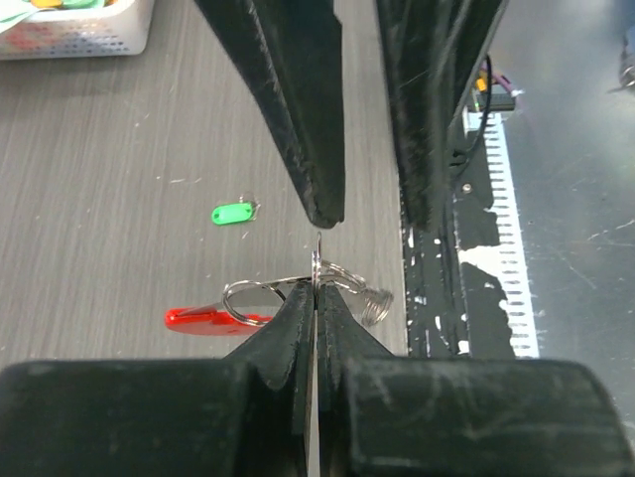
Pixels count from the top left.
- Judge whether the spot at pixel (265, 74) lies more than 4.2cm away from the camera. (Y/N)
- Y
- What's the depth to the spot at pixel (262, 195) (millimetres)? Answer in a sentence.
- The distance between the lens and the spot at pixel (262, 195) is 507mm.
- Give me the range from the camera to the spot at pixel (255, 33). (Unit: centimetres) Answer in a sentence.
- The estimated depth of the spot at pixel (255, 33) from the camera is 9.3cm.
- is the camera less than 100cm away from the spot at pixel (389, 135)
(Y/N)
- Y
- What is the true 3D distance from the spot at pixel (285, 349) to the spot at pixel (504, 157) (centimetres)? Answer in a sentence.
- The distance of the spot at pixel (285, 349) from the spot at pixel (504, 157) is about 48.4cm.
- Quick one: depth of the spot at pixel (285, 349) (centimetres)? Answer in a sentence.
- The spot at pixel (285, 349) appears at a camera distance of 8.6cm.
